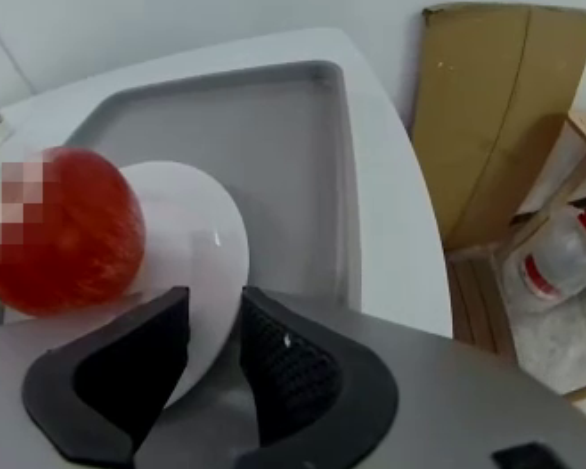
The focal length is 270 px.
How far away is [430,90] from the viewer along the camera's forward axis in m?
0.576

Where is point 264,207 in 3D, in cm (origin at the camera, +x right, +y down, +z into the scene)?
(-1.7, -1.6, 16.2)

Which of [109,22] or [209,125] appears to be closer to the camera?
[209,125]

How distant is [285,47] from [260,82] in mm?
146

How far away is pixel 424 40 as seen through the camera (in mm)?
482

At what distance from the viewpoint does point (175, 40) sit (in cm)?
43.0

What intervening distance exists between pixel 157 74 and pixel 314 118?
0.965 feet

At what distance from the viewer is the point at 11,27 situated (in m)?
0.290

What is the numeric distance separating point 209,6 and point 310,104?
417 millimetres

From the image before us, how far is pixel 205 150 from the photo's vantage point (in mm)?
185

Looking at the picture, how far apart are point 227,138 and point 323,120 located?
2.90 inches

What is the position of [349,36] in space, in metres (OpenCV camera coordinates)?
(0.145, -0.397, 0.480)

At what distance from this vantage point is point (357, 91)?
0.778ft

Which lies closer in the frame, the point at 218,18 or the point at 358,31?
the point at 218,18

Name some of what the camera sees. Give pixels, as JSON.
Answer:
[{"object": "plate", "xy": [196, 225]}, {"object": "apple", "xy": [66, 232]}]

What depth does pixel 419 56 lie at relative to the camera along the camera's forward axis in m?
0.526

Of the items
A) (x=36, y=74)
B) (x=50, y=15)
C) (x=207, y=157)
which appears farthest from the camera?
(x=36, y=74)

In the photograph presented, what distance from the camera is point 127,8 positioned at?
0.347m
